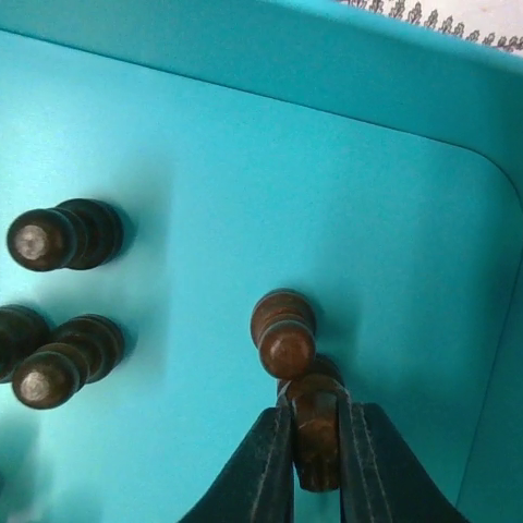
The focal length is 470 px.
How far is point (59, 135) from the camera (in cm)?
10.4
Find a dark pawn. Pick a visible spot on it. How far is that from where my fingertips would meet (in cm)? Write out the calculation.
Where the fingertips would meet: pixel (324, 431), depth ≈ 9.5 cm
Dark pawn: pixel (73, 360), depth ≈ 9.2 cm
Ahead = object depth − fingertip depth = 9.2 − 9.5 = -0.3 cm
Right of the fingertips ≈ -4.9 cm
Down from the fingertips ≈ -1.5 cm
Straight-line distance = √(ahead² + right² + down²) = √((-0.3)² + (-4.9)² + (-1.5)²) = 5.1 cm
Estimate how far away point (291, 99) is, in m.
0.105
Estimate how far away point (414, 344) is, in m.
0.118
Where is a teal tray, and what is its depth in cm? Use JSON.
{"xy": [337, 155], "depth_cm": 11.1}
